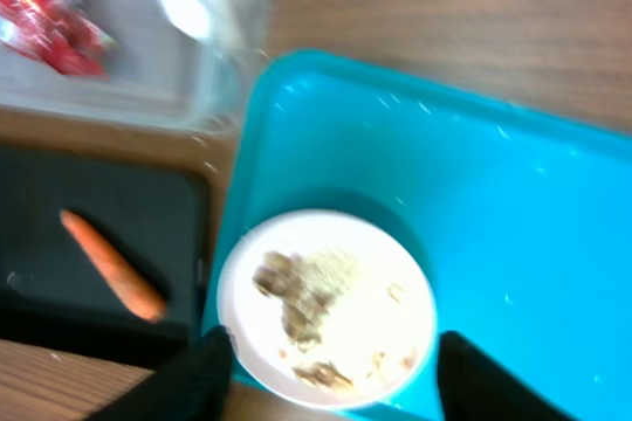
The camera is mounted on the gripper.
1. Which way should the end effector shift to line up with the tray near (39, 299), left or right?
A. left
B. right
A. left
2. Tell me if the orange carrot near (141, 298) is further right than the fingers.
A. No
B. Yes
A. No
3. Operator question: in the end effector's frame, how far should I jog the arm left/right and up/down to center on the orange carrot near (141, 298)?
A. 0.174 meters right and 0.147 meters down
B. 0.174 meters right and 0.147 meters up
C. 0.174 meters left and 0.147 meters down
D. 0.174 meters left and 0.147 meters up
C. 0.174 meters left and 0.147 meters down
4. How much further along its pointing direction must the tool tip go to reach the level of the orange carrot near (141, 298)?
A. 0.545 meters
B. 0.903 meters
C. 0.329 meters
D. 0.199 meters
D. 0.199 meters
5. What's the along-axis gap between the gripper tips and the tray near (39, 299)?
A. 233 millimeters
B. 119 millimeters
A. 233 millimeters
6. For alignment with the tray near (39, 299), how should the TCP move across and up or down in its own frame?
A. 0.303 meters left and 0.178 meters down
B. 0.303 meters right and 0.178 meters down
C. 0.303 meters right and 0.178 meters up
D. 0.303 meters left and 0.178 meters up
A. 0.303 meters left and 0.178 meters down
